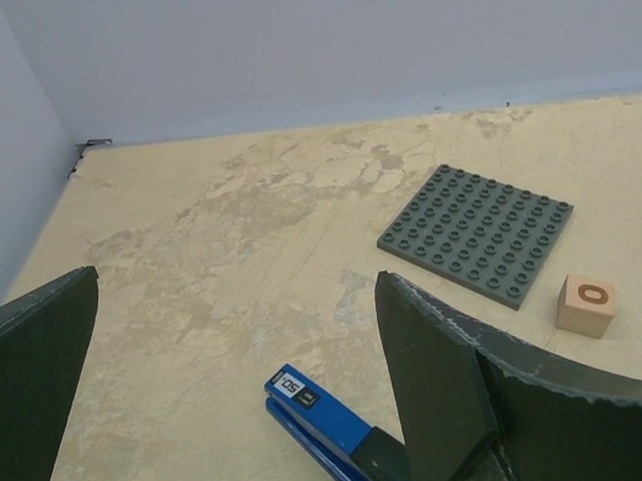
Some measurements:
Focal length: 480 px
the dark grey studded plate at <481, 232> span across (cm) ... 12
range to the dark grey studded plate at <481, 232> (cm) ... 42
